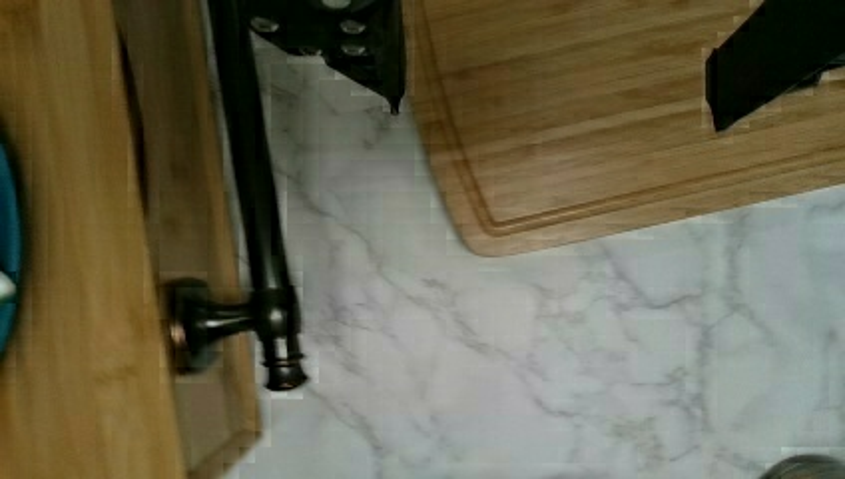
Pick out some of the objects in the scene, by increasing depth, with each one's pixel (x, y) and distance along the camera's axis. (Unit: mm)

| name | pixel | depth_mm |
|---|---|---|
| blue bowl | [10, 242] | 284 |
| wooden drawer | [108, 112] | 308 |
| black metal drawer handle | [272, 310] | 341 |
| wooden cutting board | [543, 122] | 411 |

